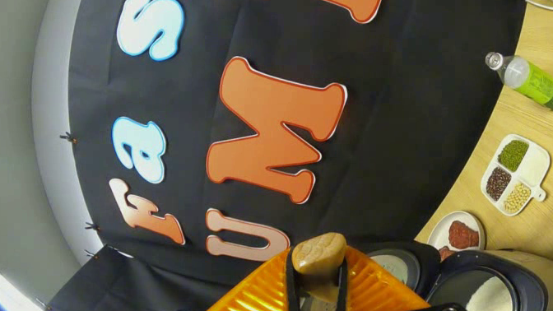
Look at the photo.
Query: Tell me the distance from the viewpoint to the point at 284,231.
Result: 78.8cm
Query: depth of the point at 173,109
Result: 64.9cm
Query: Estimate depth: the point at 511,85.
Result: 26.4cm
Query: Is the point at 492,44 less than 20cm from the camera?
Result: No
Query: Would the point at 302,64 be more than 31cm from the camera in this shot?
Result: Yes
